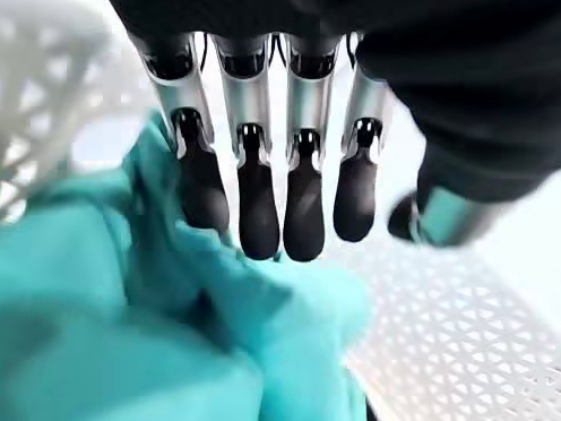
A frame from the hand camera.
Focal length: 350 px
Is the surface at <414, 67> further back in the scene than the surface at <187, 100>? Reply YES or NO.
NO.
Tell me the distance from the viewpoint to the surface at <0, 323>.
About 0.100 meters.
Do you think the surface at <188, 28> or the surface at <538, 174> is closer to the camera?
The surface at <538, 174>.
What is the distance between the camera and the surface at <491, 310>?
About 0.235 meters.
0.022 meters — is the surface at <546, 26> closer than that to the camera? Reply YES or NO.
NO.
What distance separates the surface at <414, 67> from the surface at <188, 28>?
About 0.051 meters.
